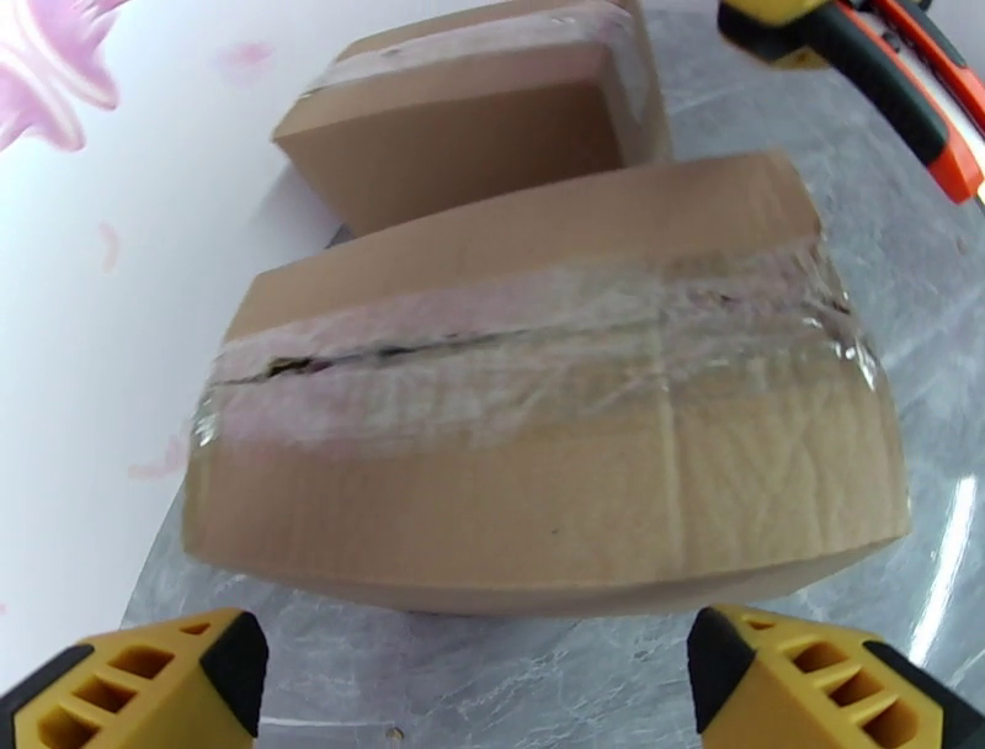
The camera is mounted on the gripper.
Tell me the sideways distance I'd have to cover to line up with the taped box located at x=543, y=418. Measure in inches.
Estimate: 0.5in right.
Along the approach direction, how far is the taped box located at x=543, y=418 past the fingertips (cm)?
Estimated 5.6cm.
